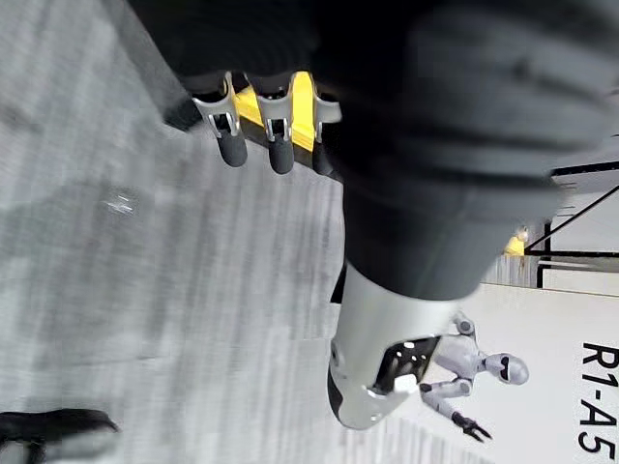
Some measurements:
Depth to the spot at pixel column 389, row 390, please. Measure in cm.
10.0 cm

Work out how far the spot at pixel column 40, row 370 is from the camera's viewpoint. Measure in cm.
42.7 cm

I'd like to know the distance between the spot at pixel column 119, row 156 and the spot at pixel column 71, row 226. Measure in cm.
13.9 cm

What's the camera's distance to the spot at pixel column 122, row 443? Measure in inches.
19.4 in

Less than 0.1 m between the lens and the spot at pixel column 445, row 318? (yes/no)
yes

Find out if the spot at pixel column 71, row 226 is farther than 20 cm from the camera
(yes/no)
yes

